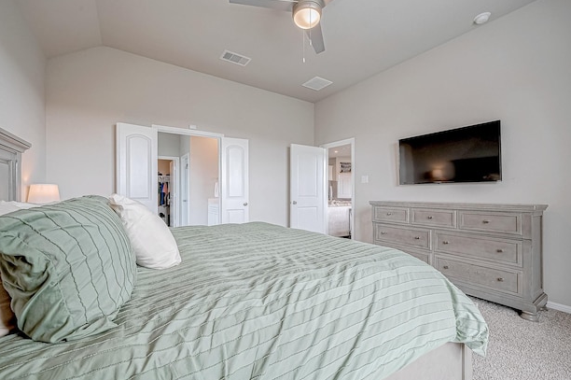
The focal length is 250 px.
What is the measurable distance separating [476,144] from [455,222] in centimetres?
99

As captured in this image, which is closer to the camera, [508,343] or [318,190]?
[508,343]

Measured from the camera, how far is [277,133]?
497cm

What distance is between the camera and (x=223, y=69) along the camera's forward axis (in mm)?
3973

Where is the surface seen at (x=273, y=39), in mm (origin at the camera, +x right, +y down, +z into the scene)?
(-151, -1907, 3169)

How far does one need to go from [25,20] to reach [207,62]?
192 centimetres

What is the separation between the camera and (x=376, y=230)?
351cm

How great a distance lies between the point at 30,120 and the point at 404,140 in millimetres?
4444

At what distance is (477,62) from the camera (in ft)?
9.78

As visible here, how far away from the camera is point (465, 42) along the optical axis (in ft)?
10.1

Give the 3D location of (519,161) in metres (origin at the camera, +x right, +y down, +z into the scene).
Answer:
(2.47, -0.31, 2.68)

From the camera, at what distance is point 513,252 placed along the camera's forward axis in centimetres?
231

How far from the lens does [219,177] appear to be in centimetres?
421

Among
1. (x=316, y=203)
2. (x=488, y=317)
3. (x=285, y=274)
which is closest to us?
(x=285, y=274)

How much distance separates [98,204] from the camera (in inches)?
40.2

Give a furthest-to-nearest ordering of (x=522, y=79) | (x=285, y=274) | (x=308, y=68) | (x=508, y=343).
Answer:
1. (x=308, y=68)
2. (x=522, y=79)
3. (x=508, y=343)
4. (x=285, y=274)

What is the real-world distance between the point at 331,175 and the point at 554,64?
630cm

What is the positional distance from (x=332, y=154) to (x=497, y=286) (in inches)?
244

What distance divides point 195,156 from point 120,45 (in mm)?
2712

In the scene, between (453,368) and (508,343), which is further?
(508,343)

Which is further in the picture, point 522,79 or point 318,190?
point 318,190

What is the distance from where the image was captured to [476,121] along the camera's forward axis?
300 centimetres

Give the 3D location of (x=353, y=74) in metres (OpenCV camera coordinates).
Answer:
(1.10, -1.89, 4.10)
